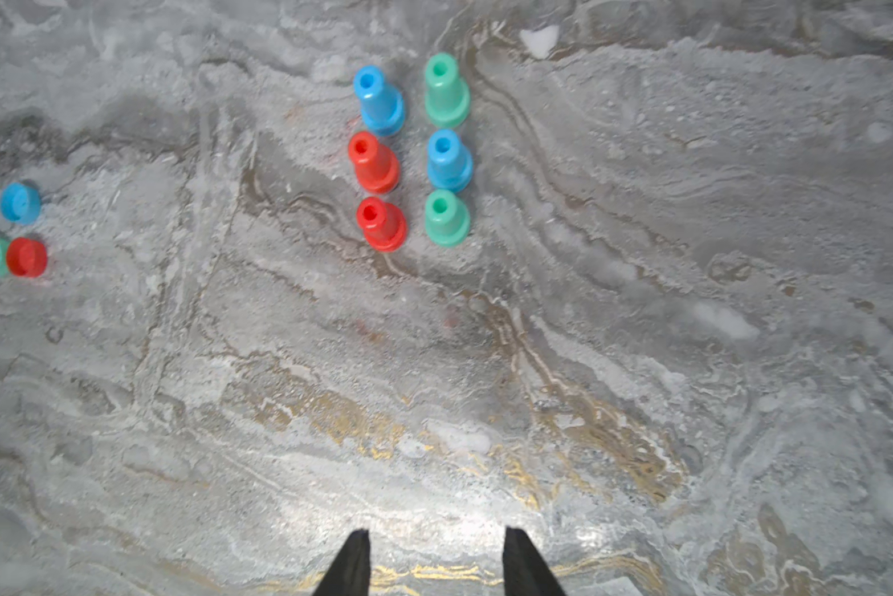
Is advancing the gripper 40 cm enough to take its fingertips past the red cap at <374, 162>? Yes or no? yes
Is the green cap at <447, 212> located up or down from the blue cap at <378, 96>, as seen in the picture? down
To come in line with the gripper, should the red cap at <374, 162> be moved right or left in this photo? right
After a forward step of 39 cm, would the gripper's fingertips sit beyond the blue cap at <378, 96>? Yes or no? yes
